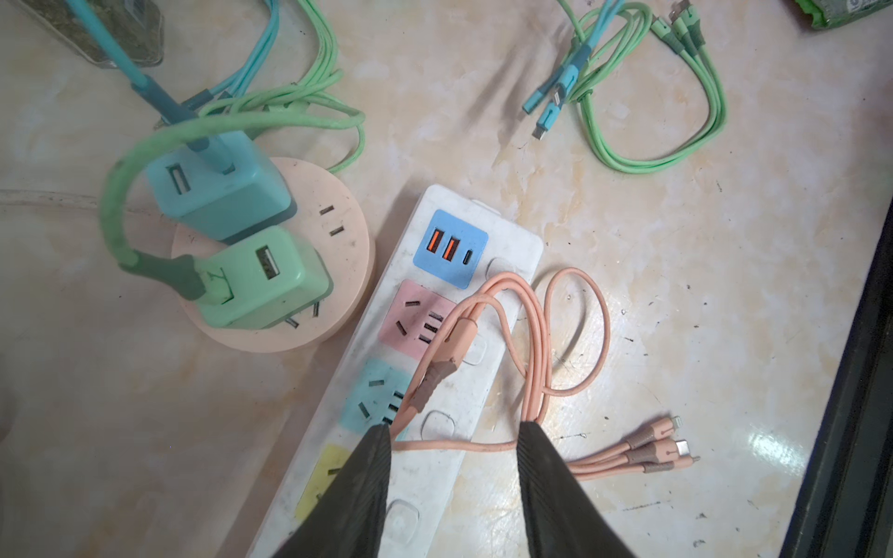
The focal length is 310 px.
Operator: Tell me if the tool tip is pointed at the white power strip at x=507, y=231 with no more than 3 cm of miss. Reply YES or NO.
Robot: NO
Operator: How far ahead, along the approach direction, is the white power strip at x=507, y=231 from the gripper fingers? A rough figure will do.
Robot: 11 cm along the approach axis.
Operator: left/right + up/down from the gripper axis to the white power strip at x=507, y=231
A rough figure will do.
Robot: It's 3 cm right and 2 cm up.
